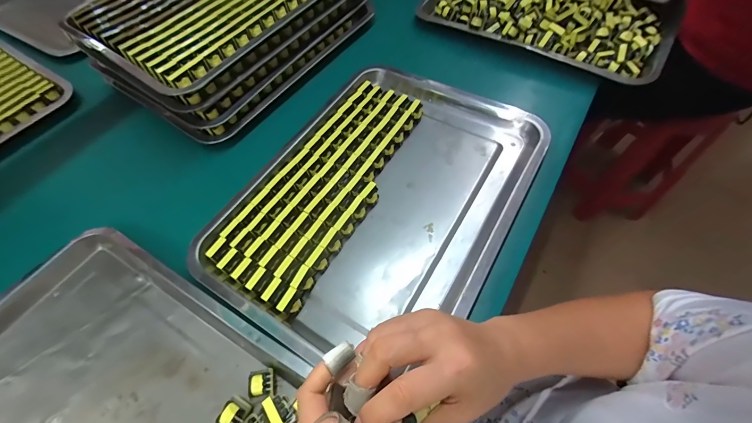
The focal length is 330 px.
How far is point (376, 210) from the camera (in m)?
0.377
